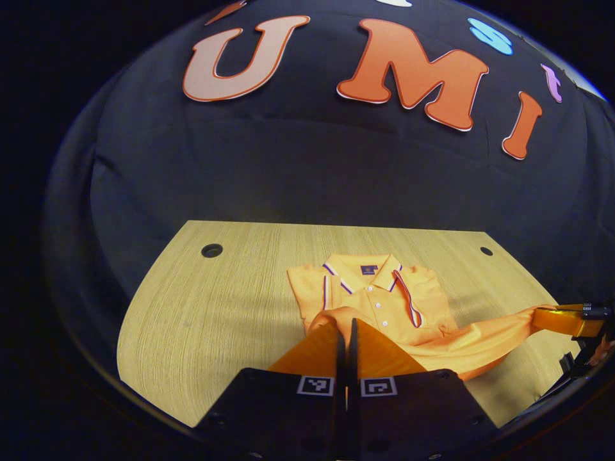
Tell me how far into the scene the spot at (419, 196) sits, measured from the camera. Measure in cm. 51.5 cm.
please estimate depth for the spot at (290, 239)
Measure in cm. 53.0 cm.
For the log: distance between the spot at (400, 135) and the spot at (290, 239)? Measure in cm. 40.4 cm.
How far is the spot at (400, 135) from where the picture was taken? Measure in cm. 40.3 cm.
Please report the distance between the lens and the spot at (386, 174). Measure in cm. 47.9 cm.
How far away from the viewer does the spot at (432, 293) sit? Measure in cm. 35.2 cm.
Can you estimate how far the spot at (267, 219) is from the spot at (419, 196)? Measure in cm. 44.3 cm.
